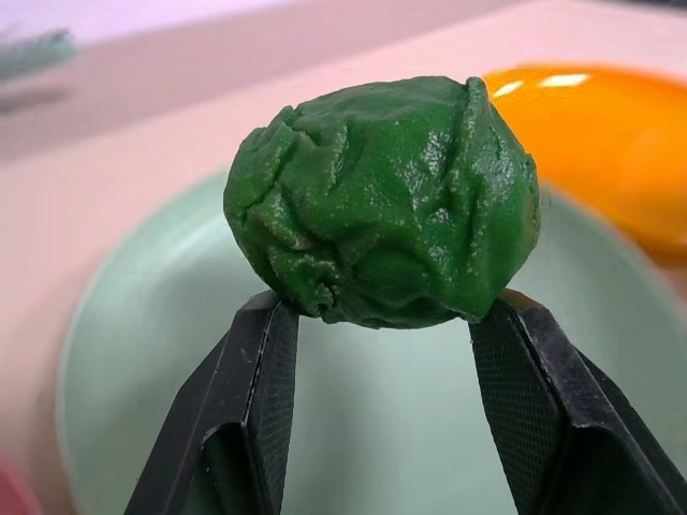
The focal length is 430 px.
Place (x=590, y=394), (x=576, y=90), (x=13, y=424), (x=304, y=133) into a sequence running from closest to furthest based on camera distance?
(x=590, y=394), (x=304, y=133), (x=13, y=424), (x=576, y=90)

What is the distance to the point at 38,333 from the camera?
6.18 inches

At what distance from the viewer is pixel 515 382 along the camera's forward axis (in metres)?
0.07

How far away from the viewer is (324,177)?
75mm

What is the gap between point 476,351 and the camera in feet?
0.33

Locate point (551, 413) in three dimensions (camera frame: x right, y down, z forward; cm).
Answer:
(3.1, 2.3, 6.4)

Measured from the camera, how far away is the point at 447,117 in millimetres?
76

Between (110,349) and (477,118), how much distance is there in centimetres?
14.5

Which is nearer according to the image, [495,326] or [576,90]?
[495,326]

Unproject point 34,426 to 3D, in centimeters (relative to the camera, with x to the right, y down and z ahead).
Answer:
(-9.6, 5.2, 12.9)

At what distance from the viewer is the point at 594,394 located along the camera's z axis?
64 millimetres

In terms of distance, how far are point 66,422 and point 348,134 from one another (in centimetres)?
12.2

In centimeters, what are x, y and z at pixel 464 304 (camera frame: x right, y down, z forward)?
(2.1, 0.8, 7.6)

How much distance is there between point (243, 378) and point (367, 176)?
3.9cm

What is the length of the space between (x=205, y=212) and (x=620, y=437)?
0.19 metres

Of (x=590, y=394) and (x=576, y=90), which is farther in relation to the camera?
(x=576, y=90)

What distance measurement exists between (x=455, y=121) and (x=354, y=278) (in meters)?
0.03

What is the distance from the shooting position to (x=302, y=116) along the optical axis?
0.09 meters

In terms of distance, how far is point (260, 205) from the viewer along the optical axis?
8.3 centimetres

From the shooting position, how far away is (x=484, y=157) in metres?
0.08

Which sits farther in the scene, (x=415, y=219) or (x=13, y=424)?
(x=13, y=424)

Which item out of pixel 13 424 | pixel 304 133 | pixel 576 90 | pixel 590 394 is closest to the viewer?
pixel 590 394

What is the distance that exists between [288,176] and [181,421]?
4.7cm
